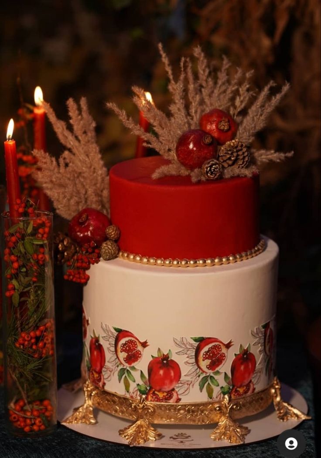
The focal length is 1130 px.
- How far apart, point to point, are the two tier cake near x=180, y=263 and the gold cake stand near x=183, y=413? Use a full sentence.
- Between the two tier cake near x=180, y=263 and the gold cake stand near x=183, y=413, the distance is 0.6 feet.
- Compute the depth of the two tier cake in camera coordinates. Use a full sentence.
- The camera is separated from the two tier cake by 4.4 feet.
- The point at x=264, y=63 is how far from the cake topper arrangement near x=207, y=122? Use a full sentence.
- Going straight from the cake topper arrangement near x=207, y=122 to the point at x=264, y=63 covers 1.6 feet.
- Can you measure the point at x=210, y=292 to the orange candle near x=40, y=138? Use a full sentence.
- Between the point at x=210, y=292 and the orange candle near x=40, y=138, the distance is 1.0 feet.
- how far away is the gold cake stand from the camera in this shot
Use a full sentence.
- The depth of the gold cake stand is 4.5 feet.
